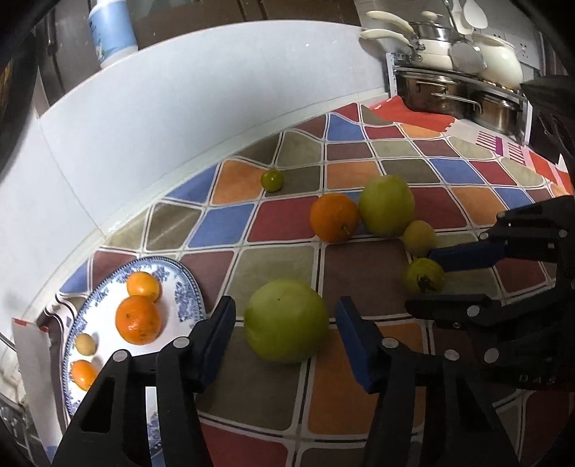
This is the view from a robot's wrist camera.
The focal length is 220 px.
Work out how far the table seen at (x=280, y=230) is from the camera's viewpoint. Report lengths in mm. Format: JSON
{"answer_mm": 212}
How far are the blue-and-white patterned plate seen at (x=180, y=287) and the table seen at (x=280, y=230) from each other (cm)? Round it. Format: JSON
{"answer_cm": 11}
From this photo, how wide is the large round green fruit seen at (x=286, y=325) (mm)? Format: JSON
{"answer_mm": 46}
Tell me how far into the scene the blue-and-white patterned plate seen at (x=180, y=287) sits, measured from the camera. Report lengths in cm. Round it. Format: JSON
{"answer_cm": 17}
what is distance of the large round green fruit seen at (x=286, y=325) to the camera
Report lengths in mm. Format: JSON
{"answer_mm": 105}
